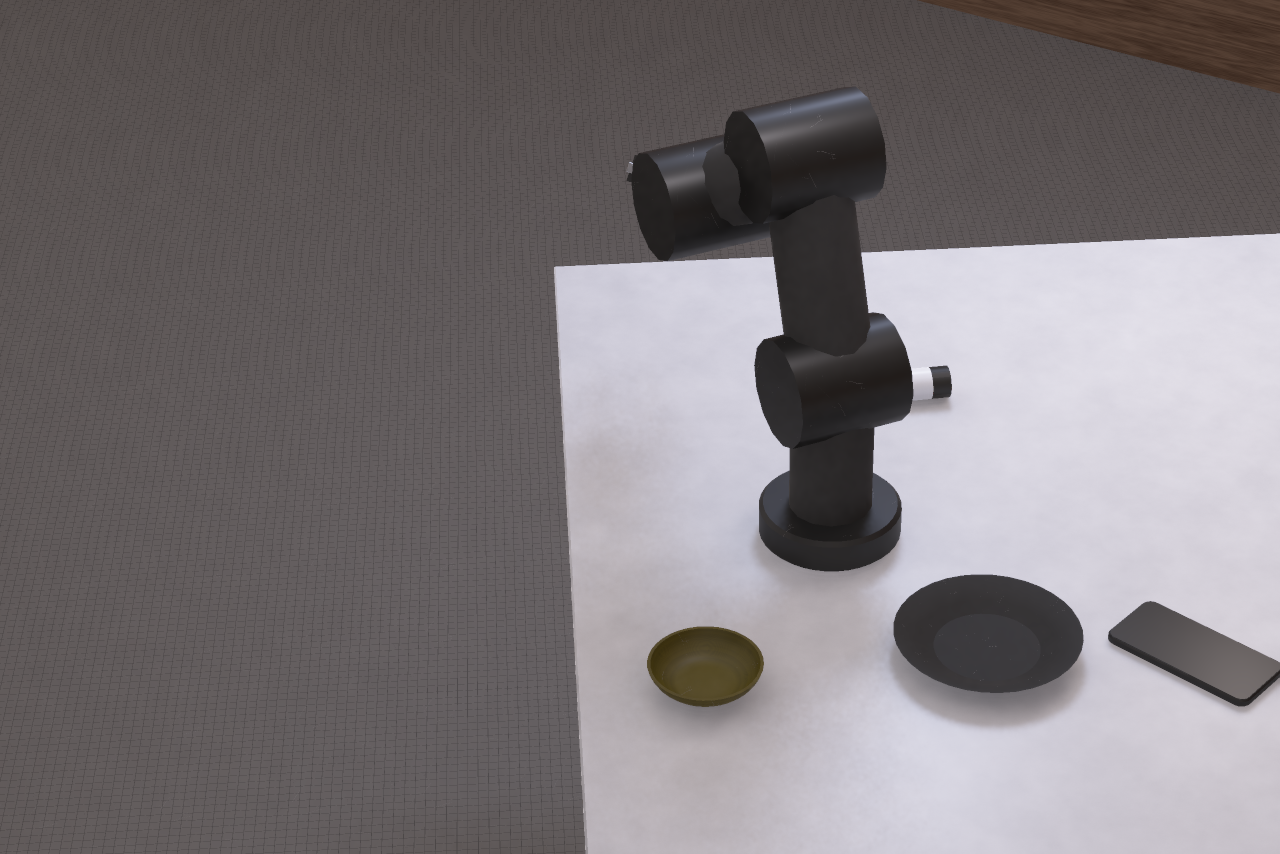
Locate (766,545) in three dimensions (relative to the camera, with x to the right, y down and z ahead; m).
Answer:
(0.121, 0.113, 2.533)

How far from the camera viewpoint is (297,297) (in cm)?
420.2

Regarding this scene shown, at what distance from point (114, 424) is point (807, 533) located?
169.9cm

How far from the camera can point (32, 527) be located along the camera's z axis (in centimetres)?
370.7

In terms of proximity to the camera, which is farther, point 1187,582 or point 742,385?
point 742,385

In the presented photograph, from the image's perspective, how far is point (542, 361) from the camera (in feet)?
13.23

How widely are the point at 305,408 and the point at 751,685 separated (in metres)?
1.73

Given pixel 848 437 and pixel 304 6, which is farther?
pixel 304 6

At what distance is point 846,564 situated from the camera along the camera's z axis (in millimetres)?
2498

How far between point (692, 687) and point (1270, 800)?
50.7 cm

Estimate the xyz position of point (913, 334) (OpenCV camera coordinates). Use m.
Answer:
(0.293, -0.099, 2.847)

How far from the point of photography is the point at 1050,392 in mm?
2750

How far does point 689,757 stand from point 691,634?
14.4 centimetres

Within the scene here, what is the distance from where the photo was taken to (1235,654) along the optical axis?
238.0 centimetres

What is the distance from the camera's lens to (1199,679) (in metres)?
2.35

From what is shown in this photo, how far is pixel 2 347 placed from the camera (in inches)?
161.31

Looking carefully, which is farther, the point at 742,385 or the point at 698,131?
the point at 698,131
